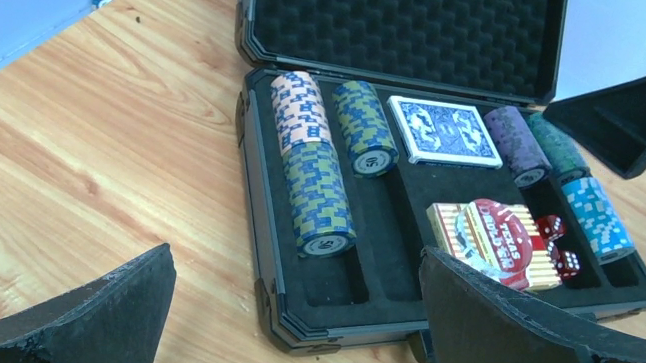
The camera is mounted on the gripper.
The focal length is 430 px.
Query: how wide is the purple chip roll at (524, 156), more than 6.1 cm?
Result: No
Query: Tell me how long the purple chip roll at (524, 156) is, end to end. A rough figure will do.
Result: Approximately 7 cm
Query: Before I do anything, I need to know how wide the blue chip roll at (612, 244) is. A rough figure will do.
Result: Approximately 3 cm
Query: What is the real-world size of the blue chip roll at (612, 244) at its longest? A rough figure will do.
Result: Approximately 7 cm
